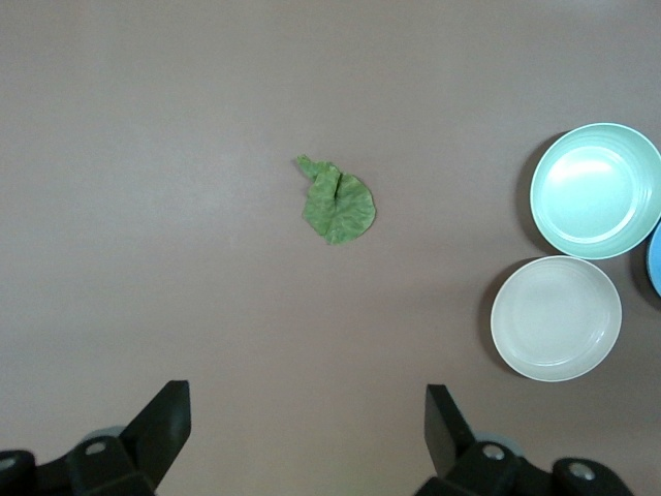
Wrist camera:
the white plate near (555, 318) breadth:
0.20 m
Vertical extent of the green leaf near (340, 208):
0.02 m
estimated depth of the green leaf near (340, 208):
0.61 m
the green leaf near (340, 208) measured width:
0.09 m
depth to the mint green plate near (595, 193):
0.60 m
